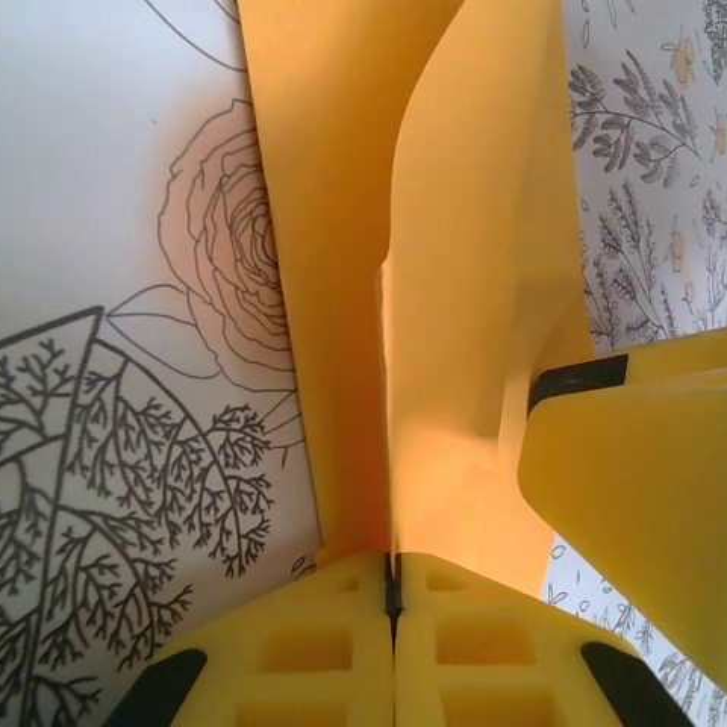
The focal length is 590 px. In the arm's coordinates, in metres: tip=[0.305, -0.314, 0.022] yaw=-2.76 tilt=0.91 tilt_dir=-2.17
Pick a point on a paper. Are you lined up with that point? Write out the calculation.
Paper: pixel (102, 488)
Where the gripper would land if it went straight down: (393, 580)
Gap right in the image: about -0.042 m
Gap up in the image: about 0.020 m
Image right, in the arm's axes = (cos(yaw), sin(yaw)) = (cos(-2.76), sin(-2.76)) = (-0.928, -0.372)
Image up, in the arm's axes = (-sin(yaw), cos(yaw)) = (0.372, -0.928)
Move = gap right * image right + gap up * image up = -0.042 * (-0.928, -0.372) + 0.020 * (0.372, -0.928) = (0.046, -0.003) m
New position = tip + move = (0.305, -0.314) + (0.046, -0.003) = (0.351, -0.317) m
Length of the move = sqrt(0.046^2 + (-0.003)^2) = 0.046 m
Lined up (within 0.02 m)? 0.046 >= 0.02, so no
